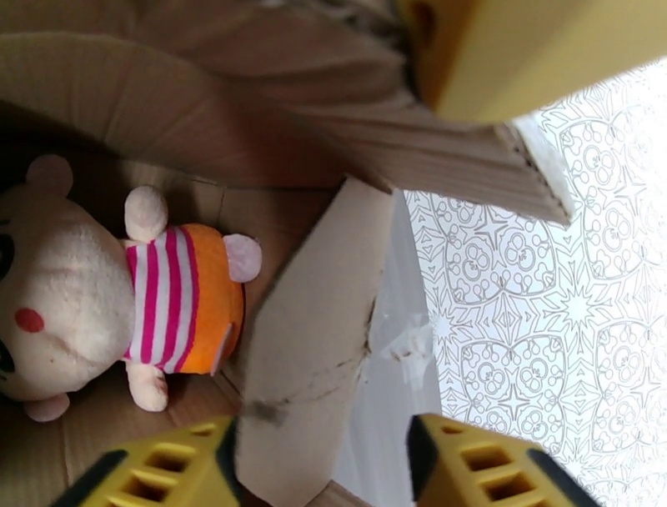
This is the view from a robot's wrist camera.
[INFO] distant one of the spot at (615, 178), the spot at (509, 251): the spot at (509, 251)
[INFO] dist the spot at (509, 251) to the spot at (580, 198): 121 millimeters
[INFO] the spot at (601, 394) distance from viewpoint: 312 millimeters
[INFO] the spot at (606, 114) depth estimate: 284 millimeters
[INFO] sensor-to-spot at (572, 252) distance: 345 millimeters
